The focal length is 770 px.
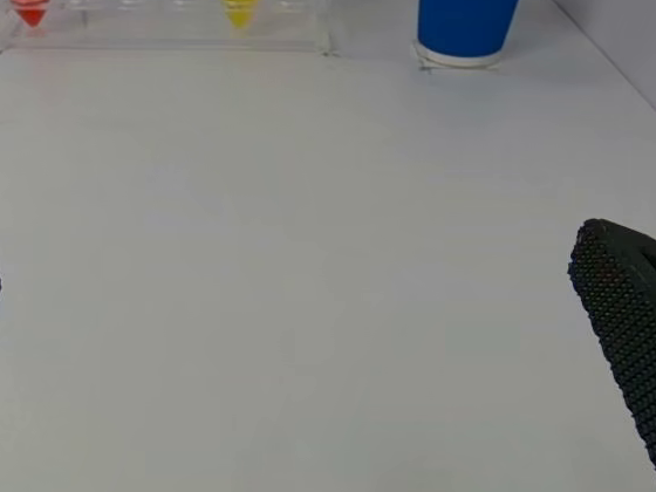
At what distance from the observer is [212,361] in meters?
0.30

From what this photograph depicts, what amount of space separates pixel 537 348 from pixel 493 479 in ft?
0.24

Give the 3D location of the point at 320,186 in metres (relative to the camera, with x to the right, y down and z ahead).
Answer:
(-0.006, -0.031, 0.407)

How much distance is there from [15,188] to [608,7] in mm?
431

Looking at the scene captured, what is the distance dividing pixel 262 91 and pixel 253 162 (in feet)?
0.29

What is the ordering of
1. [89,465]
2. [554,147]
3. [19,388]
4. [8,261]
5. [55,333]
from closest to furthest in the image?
[89,465] < [19,388] < [55,333] < [8,261] < [554,147]

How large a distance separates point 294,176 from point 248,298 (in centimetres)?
10.5

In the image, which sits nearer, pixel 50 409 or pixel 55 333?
pixel 50 409

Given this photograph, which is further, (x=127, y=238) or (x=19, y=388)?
(x=127, y=238)

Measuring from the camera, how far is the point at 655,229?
399 millimetres

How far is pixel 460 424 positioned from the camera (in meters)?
0.28

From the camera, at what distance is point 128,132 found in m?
0.44

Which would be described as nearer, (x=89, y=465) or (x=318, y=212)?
(x=89, y=465)

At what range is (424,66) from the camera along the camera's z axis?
1.776ft

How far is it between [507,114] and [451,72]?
0.06 meters

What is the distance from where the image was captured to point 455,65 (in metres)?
0.54

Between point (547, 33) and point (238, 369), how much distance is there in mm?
426

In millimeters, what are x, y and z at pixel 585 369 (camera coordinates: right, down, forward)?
(99, 49, 310)

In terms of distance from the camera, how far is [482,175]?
42.8cm

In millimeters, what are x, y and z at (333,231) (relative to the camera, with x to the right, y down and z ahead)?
(1, -7, 374)

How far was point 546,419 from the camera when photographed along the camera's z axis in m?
0.29

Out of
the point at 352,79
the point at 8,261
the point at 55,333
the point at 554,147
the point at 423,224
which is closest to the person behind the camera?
the point at 55,333

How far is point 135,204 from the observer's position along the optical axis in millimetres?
379
